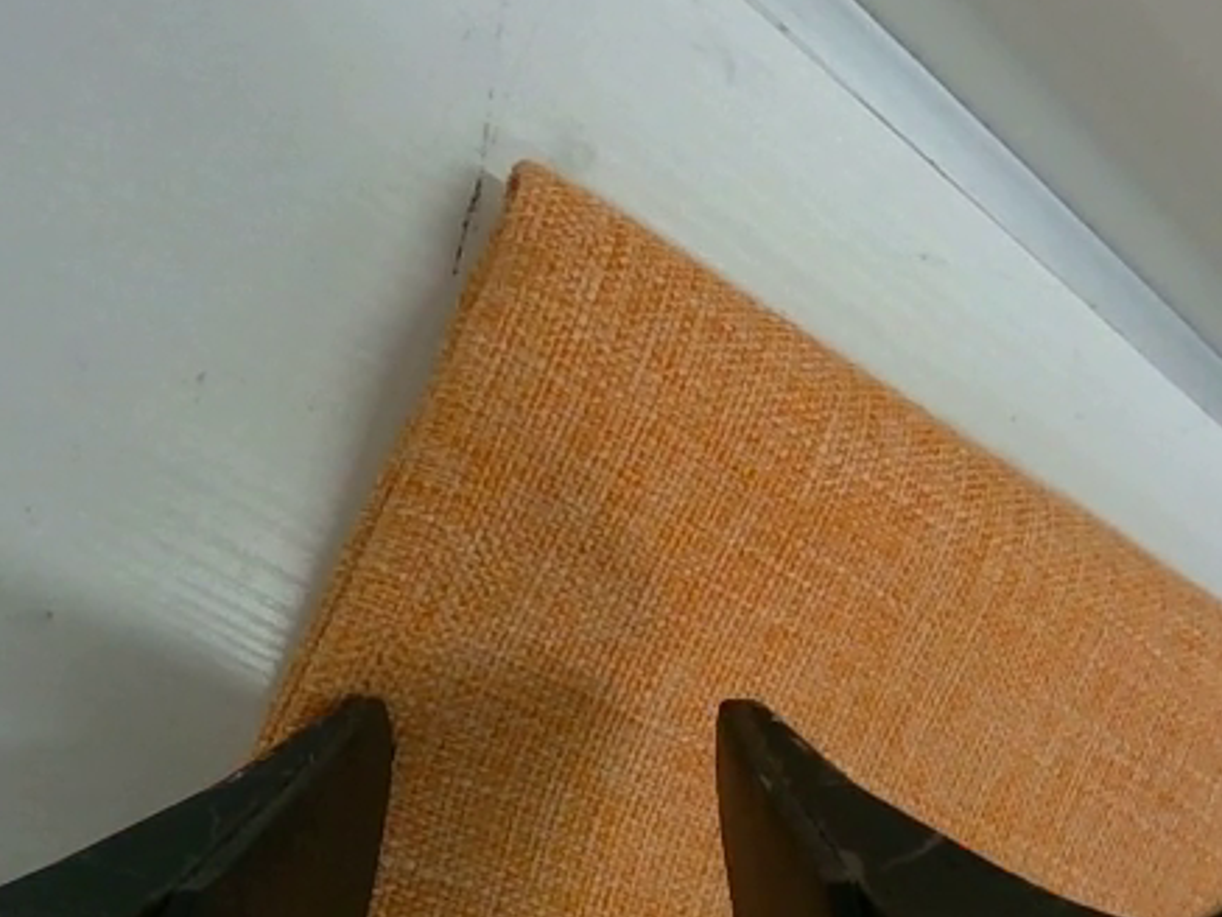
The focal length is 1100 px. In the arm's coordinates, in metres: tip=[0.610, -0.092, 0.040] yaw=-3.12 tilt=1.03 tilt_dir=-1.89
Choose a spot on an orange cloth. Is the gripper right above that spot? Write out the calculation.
Orange cloth: pixel (652, 510)
Going straight down, the gripper lands at: (543, 714)
Offset right in the image ≈ 0.016 m
Offset up in the image ≈ 0.030 m
Image right, in the arm's axes = (cos(yaw), sin(yaw)) = (cos(-3.12), sin(-3.12)) = (-1.000, -0.022)
Image up, in the arm's axes = (-sin(yaw), cos(yaw)) = (0.022, -1.000)
Move = offset right × image right + offset up × image up = 0.016 × (-1.000, -0.022) + 0.030 × (0.022, -1.000) = (-0.015, -0.030) m
Target = tip + move = (0.610, -0.092) + (-0.015, -0.030) = (0.595, -0.122) m
Distance to move = √((-0.015)² + (-0.030)²) = 0.034 m
Lined up (within 0.02 m)? 0.034 ≥ 0.02, so no
